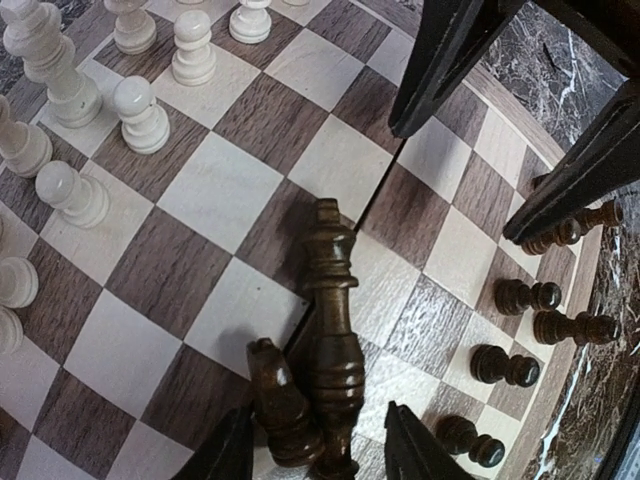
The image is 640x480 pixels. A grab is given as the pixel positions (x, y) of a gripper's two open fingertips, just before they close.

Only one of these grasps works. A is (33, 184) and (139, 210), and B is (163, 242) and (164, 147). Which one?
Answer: A

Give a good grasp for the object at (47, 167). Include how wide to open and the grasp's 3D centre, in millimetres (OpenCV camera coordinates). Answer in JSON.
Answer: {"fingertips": [[62, 150], [105, 255]], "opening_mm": 38, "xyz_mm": [-70, -13, 87]}

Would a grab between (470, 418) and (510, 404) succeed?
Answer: No

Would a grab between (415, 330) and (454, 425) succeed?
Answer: No

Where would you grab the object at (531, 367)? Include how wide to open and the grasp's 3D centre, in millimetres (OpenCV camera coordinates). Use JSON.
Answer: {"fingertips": [[489, 321], [496, 404]], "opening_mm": 36, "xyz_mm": [72, 48, 116]}

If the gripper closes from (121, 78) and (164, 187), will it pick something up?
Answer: No

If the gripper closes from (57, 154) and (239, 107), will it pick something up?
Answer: No

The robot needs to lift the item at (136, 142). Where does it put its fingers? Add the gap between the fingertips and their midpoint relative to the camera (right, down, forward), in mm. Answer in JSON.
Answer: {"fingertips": [[148, 165], [166, 90]], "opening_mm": 27, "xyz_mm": [-48, -36, 96]}

